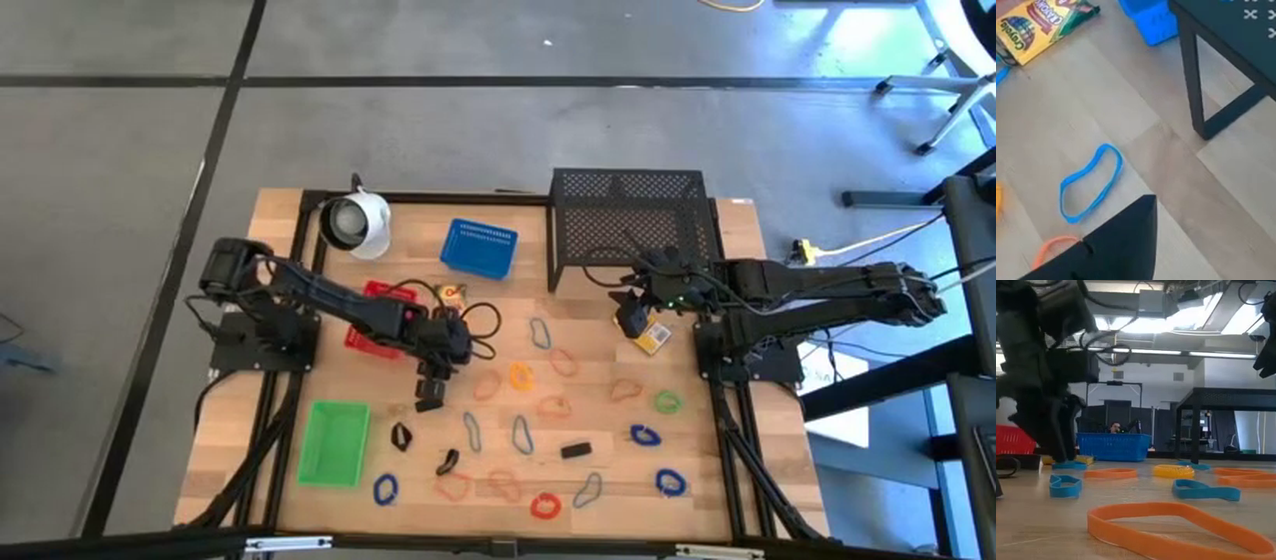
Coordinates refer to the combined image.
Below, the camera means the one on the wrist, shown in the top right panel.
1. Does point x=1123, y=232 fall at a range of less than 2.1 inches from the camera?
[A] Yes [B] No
[B] No
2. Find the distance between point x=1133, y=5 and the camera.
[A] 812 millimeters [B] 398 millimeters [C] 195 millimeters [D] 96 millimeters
[B] 398 millimeters
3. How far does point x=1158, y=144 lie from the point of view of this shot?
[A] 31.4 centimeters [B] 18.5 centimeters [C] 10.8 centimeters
[A] 31.4 centimeters
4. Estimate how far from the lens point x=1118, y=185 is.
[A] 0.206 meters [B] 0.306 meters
[B] 0.306 meters
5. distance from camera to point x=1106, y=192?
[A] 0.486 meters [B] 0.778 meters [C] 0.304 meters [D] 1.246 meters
[C] 0.304 meters
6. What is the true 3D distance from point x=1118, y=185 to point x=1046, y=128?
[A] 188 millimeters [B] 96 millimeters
[B] 96 millimeters
